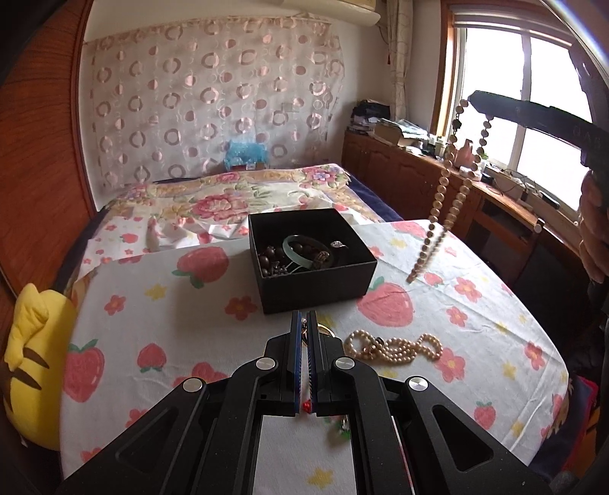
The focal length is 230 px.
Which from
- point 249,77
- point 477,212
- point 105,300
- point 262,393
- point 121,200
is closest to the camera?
point 262,393

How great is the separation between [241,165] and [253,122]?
44.6cm

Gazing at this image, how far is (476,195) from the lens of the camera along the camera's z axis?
1.038 meters

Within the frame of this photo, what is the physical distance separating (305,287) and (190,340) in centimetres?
13.5

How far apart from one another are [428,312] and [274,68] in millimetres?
2112

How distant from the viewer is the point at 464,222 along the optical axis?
3.827 feet

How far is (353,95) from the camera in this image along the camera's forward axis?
1848 millimetres

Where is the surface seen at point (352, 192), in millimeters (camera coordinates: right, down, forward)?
(271, -368, 1254)

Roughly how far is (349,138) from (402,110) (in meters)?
0.603

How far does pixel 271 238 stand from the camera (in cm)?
32.8

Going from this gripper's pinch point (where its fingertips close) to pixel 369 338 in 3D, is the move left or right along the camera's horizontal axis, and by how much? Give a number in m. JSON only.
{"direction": "right", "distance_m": 0.069}

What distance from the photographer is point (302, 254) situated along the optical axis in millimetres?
308

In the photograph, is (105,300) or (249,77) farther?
(249,77)

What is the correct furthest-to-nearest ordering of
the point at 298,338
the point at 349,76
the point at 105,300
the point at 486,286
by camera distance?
the point at 349,76 → the point at 486,286 → the point at 105,300 → the point at 298,338

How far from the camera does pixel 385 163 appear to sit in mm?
1710

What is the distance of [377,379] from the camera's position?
0.067 m

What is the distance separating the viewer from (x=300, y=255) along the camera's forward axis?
0.307 metres

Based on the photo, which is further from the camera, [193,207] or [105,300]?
[193,207]

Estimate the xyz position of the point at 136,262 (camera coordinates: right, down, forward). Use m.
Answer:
(-0.257, 0.006, 0.294)

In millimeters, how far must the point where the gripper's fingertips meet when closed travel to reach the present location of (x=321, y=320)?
127

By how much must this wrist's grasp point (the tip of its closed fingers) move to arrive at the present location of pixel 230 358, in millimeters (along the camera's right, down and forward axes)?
(-71, 62, 75)

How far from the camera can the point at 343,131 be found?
207.0cm

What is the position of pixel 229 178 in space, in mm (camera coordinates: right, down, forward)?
(-441, -473, 1274)

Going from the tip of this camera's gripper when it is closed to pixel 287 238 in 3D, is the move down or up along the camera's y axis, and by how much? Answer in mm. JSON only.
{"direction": "up", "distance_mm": 61}

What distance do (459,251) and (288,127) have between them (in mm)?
1937

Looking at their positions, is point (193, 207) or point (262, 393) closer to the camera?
point (262, 393)

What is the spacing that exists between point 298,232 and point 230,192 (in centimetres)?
95.5
